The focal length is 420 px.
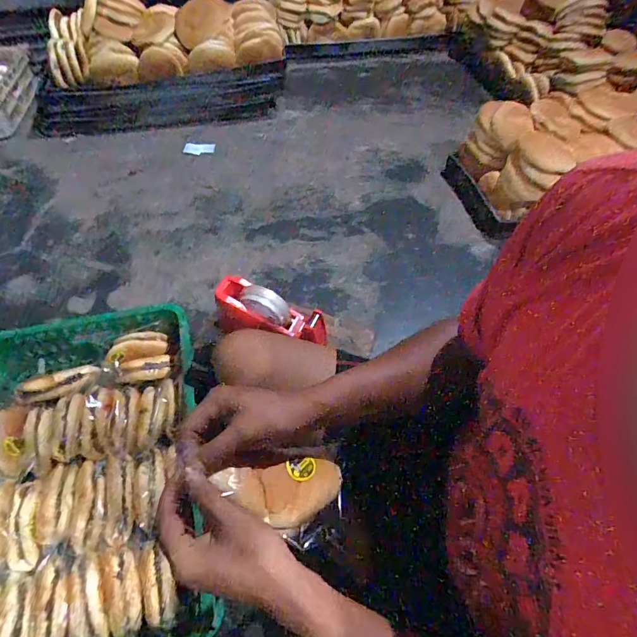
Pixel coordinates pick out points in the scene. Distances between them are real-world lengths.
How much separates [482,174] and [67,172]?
129.9 cm

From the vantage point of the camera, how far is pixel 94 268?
1.251m

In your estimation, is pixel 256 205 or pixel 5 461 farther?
pixel 256 205

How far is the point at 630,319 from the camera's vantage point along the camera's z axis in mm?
362

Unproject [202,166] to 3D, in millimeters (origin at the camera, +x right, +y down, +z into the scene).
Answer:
(-445, -583, 1603)

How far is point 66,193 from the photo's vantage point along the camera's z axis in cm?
136.9

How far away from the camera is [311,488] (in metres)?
0.413

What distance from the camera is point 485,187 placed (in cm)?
126.7

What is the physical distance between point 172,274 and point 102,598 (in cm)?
86.5

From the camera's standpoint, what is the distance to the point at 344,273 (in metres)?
1.202

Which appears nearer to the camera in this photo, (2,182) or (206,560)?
(206,560)

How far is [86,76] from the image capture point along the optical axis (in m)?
1.497

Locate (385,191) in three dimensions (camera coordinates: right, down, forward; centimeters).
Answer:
(22.0, -42.1, 138.0)

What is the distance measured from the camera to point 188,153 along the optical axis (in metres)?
1.540

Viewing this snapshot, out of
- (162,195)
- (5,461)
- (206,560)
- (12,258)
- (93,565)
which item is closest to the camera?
(206,560)

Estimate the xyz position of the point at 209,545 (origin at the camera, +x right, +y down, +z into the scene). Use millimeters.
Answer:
(-88, 184, 338)

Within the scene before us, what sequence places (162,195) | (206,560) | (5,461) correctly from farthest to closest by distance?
(162,195)
(5,461)
(206,560)

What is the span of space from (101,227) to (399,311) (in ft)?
2.995

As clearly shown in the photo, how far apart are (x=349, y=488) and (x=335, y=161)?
1.187 m

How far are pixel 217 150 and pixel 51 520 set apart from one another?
1.266 meters

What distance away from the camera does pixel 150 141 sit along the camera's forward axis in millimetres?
1497

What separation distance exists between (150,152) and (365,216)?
838 millimetres
